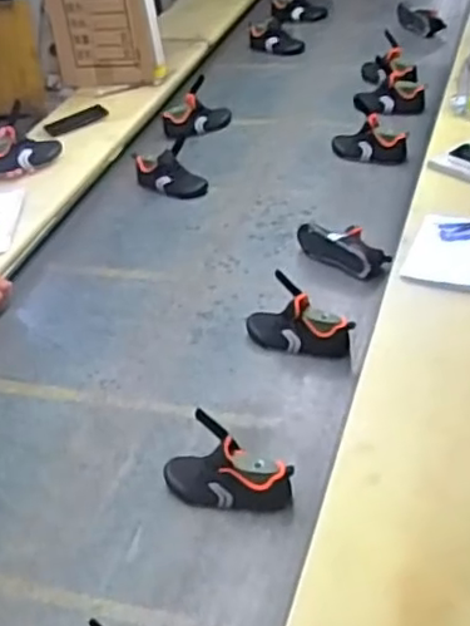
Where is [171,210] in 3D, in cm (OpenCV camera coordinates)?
(-15.1, -24.2, 177.8)

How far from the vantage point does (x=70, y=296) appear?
1517mm

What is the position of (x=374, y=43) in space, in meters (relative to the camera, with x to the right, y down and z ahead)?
(0.460, -0.887, 2.499)

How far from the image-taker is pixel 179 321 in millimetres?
1415

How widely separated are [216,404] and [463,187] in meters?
0.768

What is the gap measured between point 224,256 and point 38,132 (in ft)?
2.601

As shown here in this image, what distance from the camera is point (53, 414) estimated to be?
124.9 cm

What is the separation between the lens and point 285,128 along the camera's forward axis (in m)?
2.071

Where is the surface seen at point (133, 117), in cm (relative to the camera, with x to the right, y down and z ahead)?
(-27.1, -52.1, 202.9)

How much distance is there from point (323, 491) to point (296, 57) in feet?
5.768

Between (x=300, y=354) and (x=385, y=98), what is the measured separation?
3.518 ft

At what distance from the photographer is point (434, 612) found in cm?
84.2

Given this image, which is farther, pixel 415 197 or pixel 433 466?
pixel 415 197

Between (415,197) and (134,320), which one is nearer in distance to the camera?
(134,320)

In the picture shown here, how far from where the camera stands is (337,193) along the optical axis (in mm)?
1750

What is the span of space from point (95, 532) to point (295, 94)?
1570mm

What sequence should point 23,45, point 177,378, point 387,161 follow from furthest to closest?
point 23,45
point 387,161
point 177,378

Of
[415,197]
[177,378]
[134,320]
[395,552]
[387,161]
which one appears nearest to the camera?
[395,552]

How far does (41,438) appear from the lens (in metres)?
1.211

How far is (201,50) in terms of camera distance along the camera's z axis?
248.2 centimetres

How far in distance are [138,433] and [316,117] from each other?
1.240 m

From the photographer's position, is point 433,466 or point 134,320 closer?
point 433,466

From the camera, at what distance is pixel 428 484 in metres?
0.978
